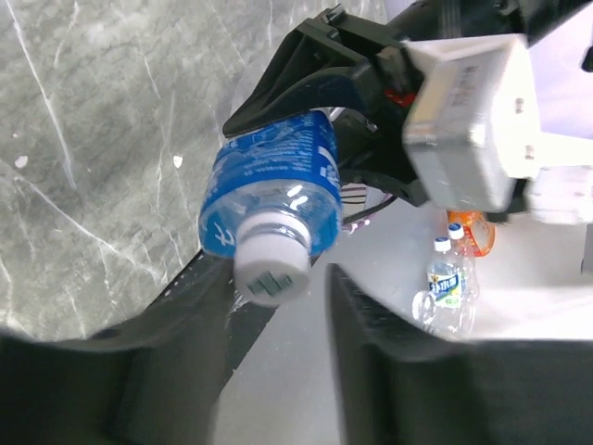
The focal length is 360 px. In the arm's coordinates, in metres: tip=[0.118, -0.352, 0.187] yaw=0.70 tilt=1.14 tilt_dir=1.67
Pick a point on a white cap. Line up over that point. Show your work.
White cap: at (272, 264)
Where the gripper would land: (280, 267)
Error right in the image ~ -0.015 m
Error up in the image ~ 0.004 m
Image right, in the arm's axes = (cos(yaw), sin(yaw)) = (cos(0.70), sin(0.70)) = (0.765, 0.644)
Image up, in the arm's axes = (-sin(yaw), cos(yaw)) = (-0.644, 0.765)
Move = error right * image right + error up * image up = -0.015 * (0.765, 0.644) + 0.004 * (-0.644, 0.765) = (-0.014, -0.007) m
New position = tip + move = (0.118, -0.352) + (-0.014, -0.007) = (0.104, -0.359) m
Distance to move = sqrt((-0.014)**2 + (-0.007)**2) = 0.016 m
Lined up before the move (within 0.02 m)? 0.016 < 0.02, so yes
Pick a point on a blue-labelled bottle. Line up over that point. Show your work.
Blue-labelled bottle: at (271, 213)
Where the gripper would land: (280, 267)
Error right in the image ~ -0.006 m
Error up in the image ~ 0.023 m
Image right, in the arm's axes = (cos(yaw), sin(yaw)) = (cos(0.70), sin(0.70)) = (0.765, 0.644)
Image up, in the arm's axes = (-sin(yaw), cos(yaw)) = (-0.644, 0.765)
Move = error right * image right + error up * image up = -0.006 * (0.765, 0.644) + 0.023 * (-0.644, 0.765) = (-0.019, 0.014) m
New position = tip + move = (0.118, -0.352) + (-0.019, 0.014) = (0.099, -0.338) m
Distance to move = sqrt((-0.019)**2 + 0.014**2) = 0.024 m
Lined up before the move (within 0.02 m)? 0.024 >= 0.02, so no
